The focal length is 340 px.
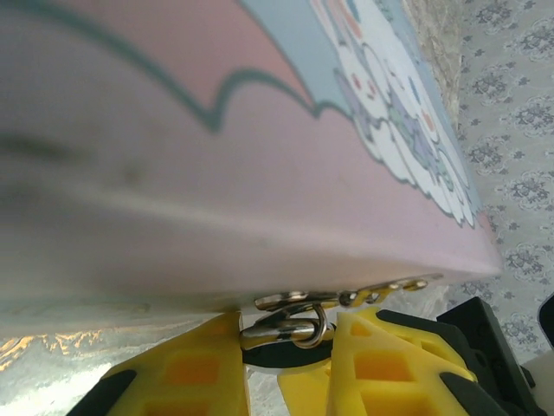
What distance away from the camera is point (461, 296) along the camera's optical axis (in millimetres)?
571

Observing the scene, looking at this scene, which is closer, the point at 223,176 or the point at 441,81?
the point at 223,176

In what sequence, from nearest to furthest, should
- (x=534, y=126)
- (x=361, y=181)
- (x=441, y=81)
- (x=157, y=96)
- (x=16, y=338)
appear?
(x=157, y=96)
(x=361, y=181)
(x=16, y=338)
(x=441, y=81)
(x=534, y=126)

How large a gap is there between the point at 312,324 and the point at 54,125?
6.9 centimetres

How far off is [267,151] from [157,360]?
0.158ft

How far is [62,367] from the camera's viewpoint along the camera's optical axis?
0.119 m

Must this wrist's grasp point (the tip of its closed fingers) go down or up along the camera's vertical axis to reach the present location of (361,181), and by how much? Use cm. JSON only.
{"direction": "up", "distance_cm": 4.0}

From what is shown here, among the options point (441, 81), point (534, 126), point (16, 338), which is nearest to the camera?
point (16, 338)

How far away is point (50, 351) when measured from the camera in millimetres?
116

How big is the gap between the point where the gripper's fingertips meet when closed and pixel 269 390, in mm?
142

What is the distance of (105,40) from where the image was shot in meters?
0.038

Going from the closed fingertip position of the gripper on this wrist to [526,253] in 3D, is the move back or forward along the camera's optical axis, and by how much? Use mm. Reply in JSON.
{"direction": "forward", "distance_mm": 425}

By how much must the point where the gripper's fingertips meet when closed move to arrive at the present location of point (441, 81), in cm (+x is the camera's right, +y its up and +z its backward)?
(21.7, 20.1, -34.8)

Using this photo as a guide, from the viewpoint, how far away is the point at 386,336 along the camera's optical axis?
2.98 inches

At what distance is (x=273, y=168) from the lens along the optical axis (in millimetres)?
50

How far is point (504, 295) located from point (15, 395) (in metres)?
0.624

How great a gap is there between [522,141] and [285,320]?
59.9 cm

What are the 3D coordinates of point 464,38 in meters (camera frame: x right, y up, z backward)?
(0.302, 0.270, -0.535)

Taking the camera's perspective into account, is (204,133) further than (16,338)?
No

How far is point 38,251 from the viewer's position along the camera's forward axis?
0.036m

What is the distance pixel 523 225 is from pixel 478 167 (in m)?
0.113

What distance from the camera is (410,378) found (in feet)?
0.205

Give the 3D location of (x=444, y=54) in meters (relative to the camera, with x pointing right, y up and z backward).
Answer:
(0.225, 0.204, -0.446)

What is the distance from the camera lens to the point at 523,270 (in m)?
0.520

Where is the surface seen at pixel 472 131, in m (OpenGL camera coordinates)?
(0.332, 0.129, -0.567)

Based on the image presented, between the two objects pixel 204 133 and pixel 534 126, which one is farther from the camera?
pixel 534 126

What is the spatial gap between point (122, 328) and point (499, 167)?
59.8cm
